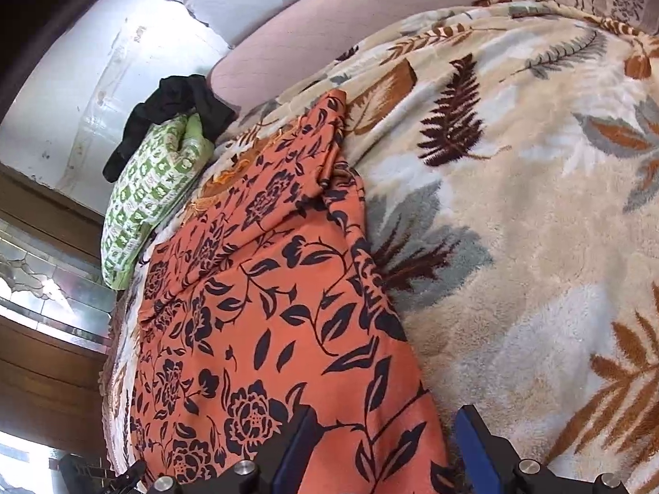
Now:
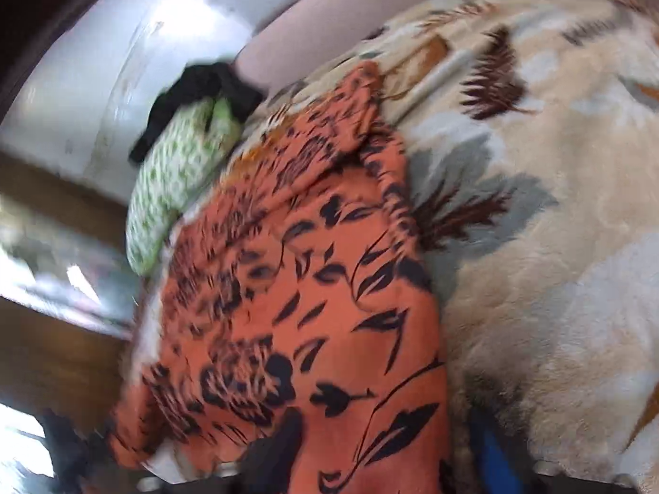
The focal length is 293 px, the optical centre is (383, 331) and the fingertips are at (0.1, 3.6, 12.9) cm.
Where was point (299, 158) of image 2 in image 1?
[267, 193]
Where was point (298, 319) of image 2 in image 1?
[273, 356]
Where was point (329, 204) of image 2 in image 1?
[291, 244]
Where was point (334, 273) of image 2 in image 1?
[300, 314]
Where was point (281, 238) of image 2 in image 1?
[248, 272]
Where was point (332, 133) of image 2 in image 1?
[298, 170]
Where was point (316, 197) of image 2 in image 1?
[282, 237]
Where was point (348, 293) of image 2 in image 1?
[313, 335]
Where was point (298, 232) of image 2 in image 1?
[263, 269]
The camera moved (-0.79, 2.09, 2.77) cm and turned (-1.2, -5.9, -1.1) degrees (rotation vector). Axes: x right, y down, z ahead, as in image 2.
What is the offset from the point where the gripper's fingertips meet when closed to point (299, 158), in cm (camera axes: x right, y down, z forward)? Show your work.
In image 1: (267, 193)
Lens distortion: too large to triangulate
Depth ≈ 25.7 cm
Right of the camera ≈ -8.8 cm
Down from the camera ≈ -18.0 cm
From the fingertips = (right, down, depth) - fingertips = (-8.8, -18.0, 25.7) - (0.1, 3.6, 12.9) = (-8.9, -21.6, 12.8) cm
If I closed now, would that point be between the fingertips? no
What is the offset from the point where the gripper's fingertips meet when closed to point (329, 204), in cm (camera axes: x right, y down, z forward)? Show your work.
In image 1: (291, 244)
Lens distortion: too large to triangulate
Depth ≈ 20.3 cm
Right of the camera ≈ -4.1 cm
Down from the camera ≈ -9.6 cm
From the fingertips = (right, down, depth) - fingertips = (-4.1, -9.6, 20.3) - (0.1, 3.6, 12.9) = (-4.2, -13.2, 7.4) cm
If I closed now, would that point be between the fingertips? no
